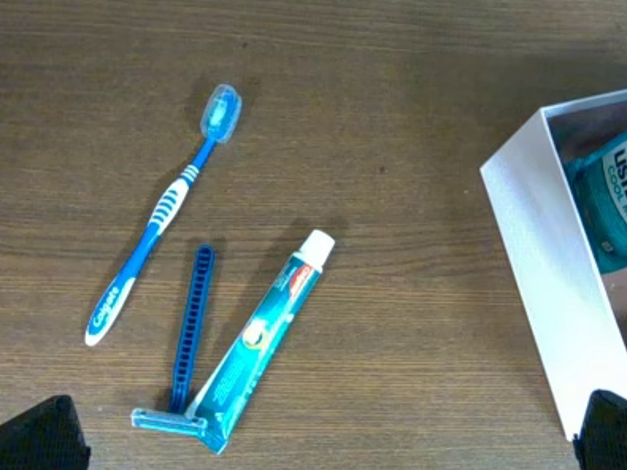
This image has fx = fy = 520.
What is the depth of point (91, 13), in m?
0.373
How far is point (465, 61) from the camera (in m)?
0.387
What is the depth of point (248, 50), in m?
0.375
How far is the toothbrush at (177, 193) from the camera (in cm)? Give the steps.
Actual size ≈ 18.4 cm
Endpoints: (94, 345), (235, 90)
Size in the image = √((235 − 94)² + (345 − 90)²) = 291 px
Distance = focal length × actual size ÷ size in the image = 520 × 18.4 ÷ 291 = 32.9 cm
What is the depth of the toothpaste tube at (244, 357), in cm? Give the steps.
Actual size ≈ 14.2 cm
Endpoints: (200, 438), (315, 230)
Size in the image = √((315 − 200)² + (438 − 230)²) = 238 px
Distance = focal length × actual size ÷ size in the image = 520 × 14.2 ÷ 238 = 31.0 cm
